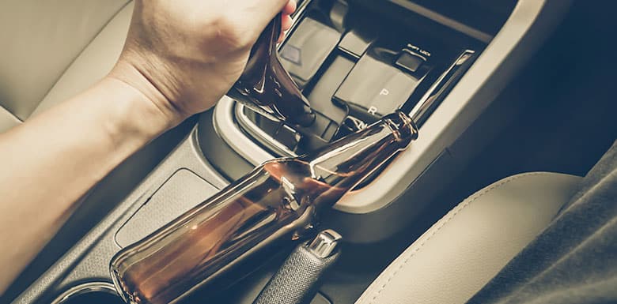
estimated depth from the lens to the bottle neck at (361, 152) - 62 centimetres
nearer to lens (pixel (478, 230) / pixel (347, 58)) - pixel (478, 230)
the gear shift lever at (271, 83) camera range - 64 centimetres
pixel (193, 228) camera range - 57 centimetres
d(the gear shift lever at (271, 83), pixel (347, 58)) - 10 centimetres
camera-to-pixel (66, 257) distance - 71 centimetres
